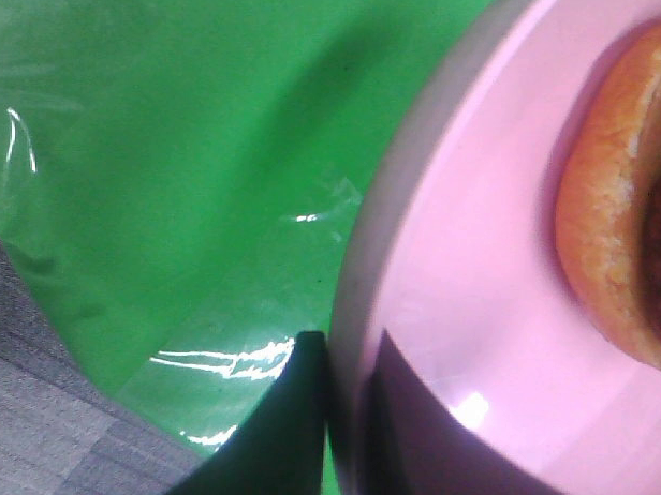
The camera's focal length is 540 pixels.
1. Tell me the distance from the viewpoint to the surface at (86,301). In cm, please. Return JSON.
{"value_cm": 19.7}
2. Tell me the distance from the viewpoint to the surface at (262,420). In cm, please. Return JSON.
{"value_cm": 8.1}
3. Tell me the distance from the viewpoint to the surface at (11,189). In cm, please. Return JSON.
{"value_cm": 17.4}
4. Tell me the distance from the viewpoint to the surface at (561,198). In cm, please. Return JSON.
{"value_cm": 14.2}
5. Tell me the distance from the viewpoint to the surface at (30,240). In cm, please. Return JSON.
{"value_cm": 18.2}
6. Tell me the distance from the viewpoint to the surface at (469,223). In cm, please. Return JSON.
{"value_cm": 12.9}
